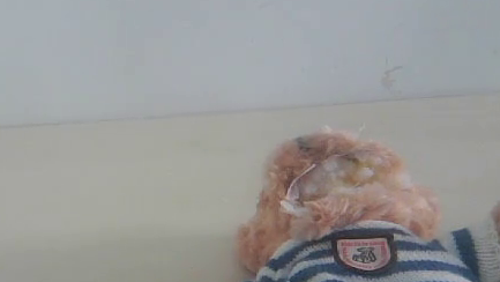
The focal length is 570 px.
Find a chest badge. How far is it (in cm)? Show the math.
Location: (368, 255)
Endpoints: (335, 255), (396, 253)
Apparent span = √((396 − 335)² + (255 − 253)²) = 61 px
Real span ≈ 3.1 cm
Depth = focal length × real span ÷ apparent span = 570 × 3.1 ÷ 61 = 29.0 cm
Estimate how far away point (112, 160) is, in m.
0.59
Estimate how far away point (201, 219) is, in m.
0.49
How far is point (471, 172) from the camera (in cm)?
50.5
